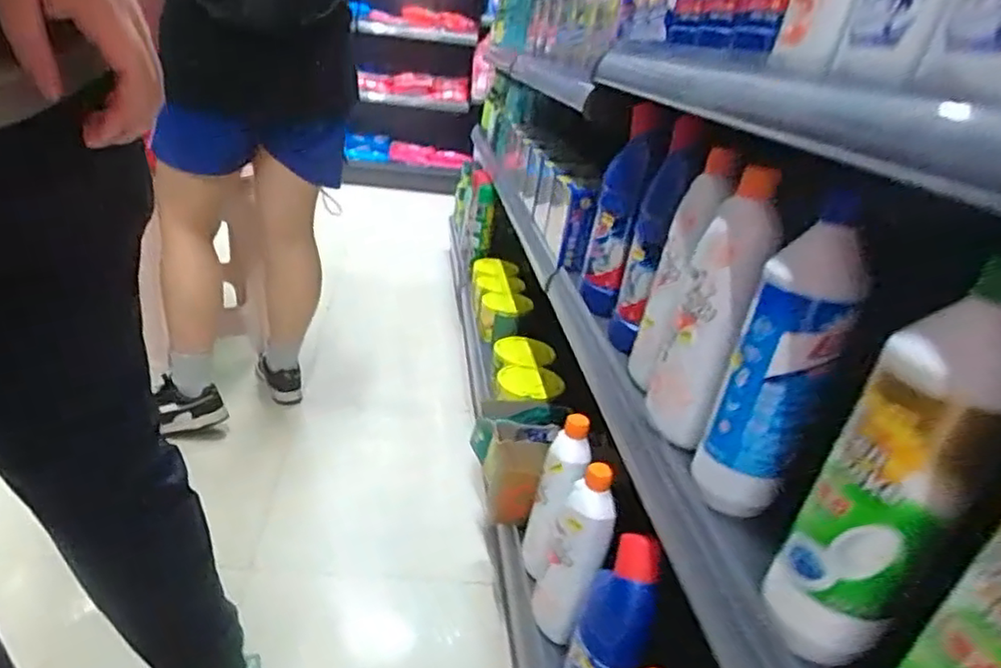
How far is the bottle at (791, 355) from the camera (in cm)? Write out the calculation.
Opposite edges: (848, 190), (727, 516)
Physical size: about 26.5 cm
Size in pixels = sqrt((848 - 727)^2 + (516 - 190)^2) = 348 px
Focal length: about 640 px
Distance = focal length * physical size / size in pixels = 640 * 26.5 / 348 = 48.7 cm
